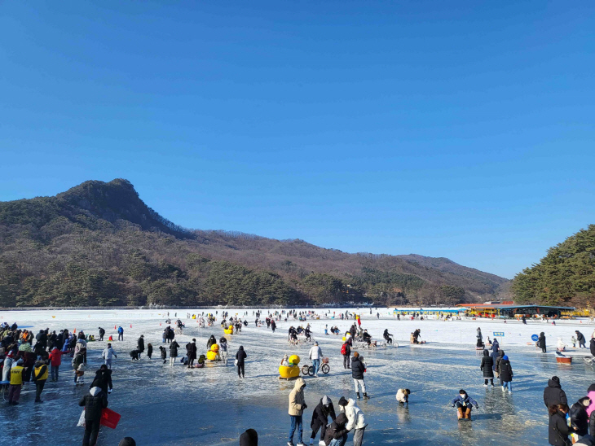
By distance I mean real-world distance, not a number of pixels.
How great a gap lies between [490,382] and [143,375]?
12.9m

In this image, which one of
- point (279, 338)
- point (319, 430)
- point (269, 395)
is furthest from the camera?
point (279, 338)

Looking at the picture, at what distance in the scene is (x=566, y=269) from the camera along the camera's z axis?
6438cm

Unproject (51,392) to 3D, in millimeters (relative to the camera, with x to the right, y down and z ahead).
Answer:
(-7854, 5432, 13367)

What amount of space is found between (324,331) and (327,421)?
99.9ft

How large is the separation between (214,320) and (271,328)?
40.0ft

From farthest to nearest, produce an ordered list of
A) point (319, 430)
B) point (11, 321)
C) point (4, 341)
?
point (11, 321) → point (4, 341) → point (319, 430)

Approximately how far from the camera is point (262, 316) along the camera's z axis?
70.8m

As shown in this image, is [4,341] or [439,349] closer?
[4,341]

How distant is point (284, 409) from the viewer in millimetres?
10992

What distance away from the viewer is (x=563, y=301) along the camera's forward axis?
66.4m

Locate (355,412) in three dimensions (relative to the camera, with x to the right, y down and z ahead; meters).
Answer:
(1.06, 3.44, 7.60)

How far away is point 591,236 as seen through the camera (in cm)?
6281

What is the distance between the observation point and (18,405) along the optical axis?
38.0 feet

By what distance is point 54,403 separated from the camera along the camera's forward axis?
1195 centimetres

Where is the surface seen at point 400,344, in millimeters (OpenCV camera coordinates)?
(6884, 8135, 27922)

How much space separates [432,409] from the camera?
11.0 meters

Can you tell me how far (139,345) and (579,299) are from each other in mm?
64124

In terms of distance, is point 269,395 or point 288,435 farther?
point 269,395

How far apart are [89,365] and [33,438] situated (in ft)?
36.4

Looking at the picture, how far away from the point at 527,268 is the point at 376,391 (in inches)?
3066

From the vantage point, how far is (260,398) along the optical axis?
1229 cm
